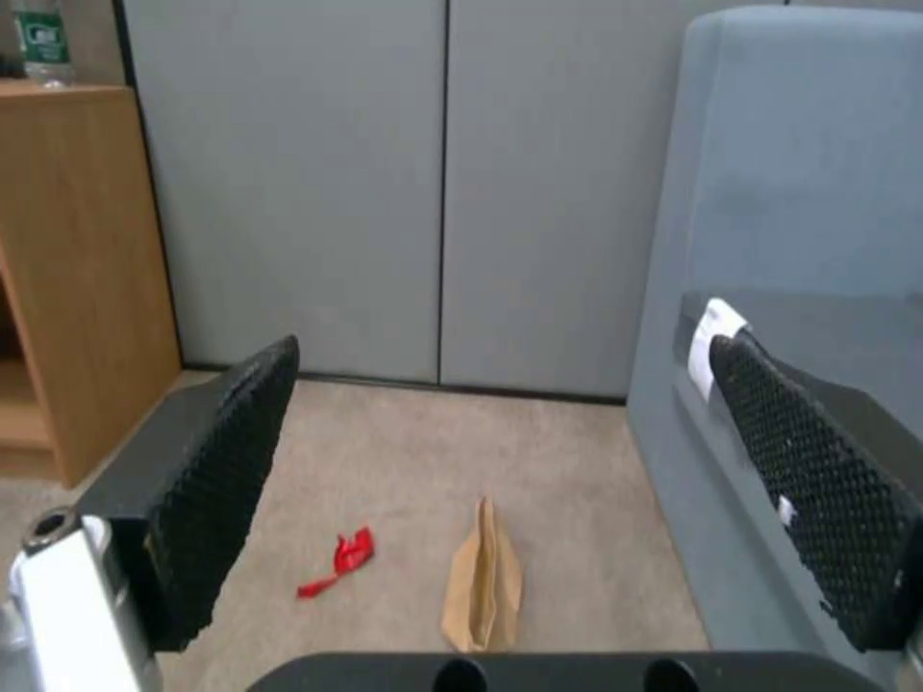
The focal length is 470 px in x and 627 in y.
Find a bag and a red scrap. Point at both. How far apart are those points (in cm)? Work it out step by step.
Bag: pixel (484, 577), depth ≈ 60.7 cm
Red scrap: pixel (339, 560), depth ≈ 62.5 cm
Difference in the image plane ≈ 19.3 cm
Depth difference = 62.5 − 60.7 = 1.8 cm
Total distance = √(difference in the image plane² + depth difference²) = √(19.3² + 1.8²) = 19.4 cm
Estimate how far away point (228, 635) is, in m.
0.537
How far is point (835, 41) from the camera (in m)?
0.559
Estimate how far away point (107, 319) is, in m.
0.749
